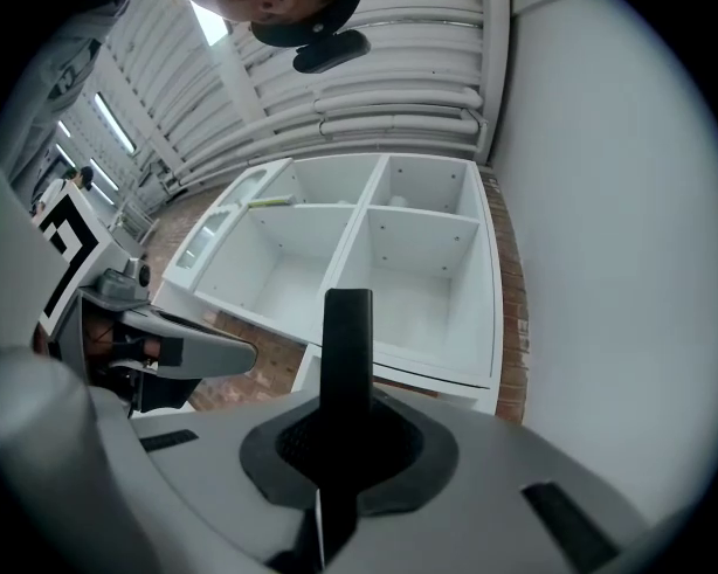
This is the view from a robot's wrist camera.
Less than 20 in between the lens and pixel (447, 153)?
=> No
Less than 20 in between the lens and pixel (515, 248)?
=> No
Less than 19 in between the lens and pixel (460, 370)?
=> Yes
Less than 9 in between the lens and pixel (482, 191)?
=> No
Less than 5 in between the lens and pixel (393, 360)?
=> No
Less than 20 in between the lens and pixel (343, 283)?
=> Yes
